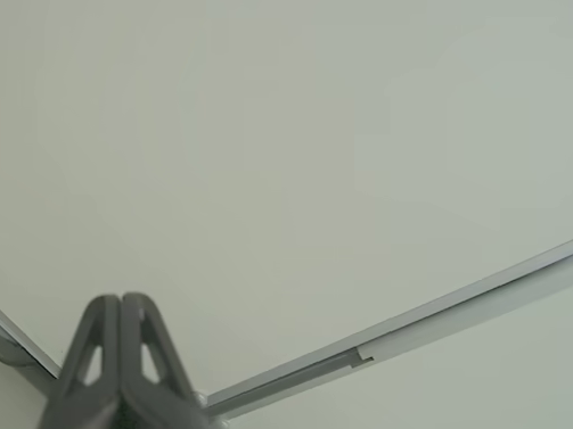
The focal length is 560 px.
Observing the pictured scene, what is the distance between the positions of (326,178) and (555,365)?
1.695 ft

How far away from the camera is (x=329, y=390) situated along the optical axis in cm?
94.3

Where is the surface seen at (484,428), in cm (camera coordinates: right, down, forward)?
(33.3, 36.8, 103.3)

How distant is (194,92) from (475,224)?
417 mm

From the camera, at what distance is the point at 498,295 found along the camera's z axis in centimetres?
89.7

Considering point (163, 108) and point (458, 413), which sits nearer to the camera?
point (163, 108)

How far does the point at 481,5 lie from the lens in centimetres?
68.5

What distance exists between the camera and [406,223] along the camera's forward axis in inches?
31.75

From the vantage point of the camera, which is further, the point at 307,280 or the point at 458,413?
the point at 458,413

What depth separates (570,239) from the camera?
86.8cm

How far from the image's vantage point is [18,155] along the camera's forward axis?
2.120ft

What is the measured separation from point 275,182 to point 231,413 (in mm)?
433

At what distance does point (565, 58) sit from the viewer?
73.4 centimetres

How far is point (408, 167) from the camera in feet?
2.509

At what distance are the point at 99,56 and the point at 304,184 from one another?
29.9 centimetres

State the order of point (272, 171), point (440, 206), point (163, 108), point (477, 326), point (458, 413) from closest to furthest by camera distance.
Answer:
point (163, 108), point (272, 171), point (440, 206), point (477, 326), point (458, 413)

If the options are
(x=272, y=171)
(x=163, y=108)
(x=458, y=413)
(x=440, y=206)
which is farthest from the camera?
(x=458, y=413)

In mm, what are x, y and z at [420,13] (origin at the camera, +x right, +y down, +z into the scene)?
(137, -214, 675)

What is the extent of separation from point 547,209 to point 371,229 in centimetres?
22.4

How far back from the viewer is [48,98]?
62.3 cm

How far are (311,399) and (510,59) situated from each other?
564 mm

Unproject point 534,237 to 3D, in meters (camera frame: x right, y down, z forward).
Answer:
(0.324, 0.034, 0.856)

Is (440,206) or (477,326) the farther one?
(477,326)
